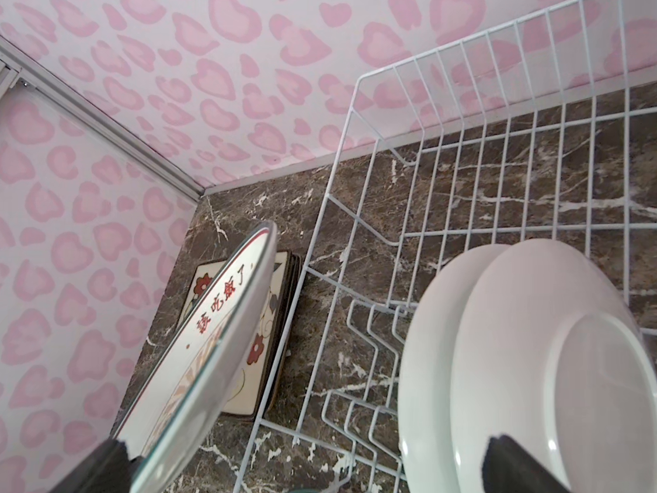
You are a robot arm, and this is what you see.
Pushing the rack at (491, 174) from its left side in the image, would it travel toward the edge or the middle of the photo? the edge
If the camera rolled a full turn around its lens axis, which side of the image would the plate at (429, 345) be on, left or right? right
